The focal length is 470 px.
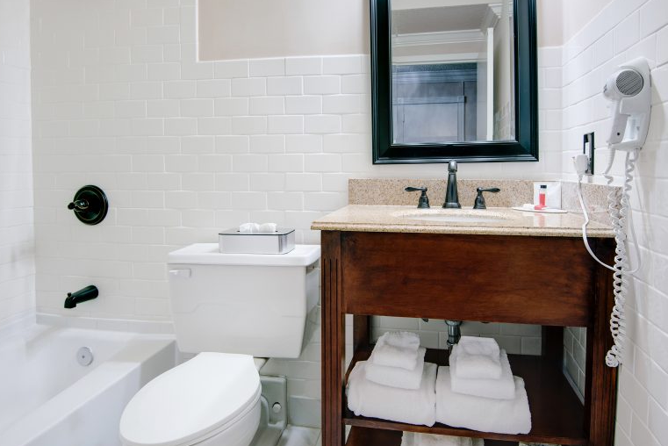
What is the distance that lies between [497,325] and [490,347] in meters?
0.44

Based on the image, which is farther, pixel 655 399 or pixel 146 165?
pixel 146 165

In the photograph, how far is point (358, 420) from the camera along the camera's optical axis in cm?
142

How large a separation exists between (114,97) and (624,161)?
196 centimetres

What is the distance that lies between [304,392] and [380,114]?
47.7 inches

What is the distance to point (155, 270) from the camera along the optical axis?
2113mm

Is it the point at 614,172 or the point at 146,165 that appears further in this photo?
the point at 146,165

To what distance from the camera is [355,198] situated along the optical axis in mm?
1937

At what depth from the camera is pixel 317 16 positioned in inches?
76.2

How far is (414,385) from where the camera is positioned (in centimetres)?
138

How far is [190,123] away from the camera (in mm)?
2037

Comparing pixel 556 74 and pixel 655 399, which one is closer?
pixel 655 399

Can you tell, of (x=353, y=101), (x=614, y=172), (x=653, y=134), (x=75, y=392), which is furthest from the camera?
(x=353, y=101)

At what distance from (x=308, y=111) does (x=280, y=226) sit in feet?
1.62

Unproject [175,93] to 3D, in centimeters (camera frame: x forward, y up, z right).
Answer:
(204, 57, -70)

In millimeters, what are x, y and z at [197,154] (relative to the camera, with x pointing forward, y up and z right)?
(2042, 301, -605)

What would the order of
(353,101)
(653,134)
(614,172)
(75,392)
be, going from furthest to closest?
(353,101) → (75,392) → (614,172) → (653,134)

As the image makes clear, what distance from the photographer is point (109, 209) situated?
6.94ft

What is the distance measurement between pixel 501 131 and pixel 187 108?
131 cm

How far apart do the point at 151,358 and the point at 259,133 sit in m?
1.02

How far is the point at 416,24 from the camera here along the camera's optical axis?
1865 millimetres

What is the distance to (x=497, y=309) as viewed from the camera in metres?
1.29

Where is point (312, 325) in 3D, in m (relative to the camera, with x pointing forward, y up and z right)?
(1.98, -0.42, -0.09)
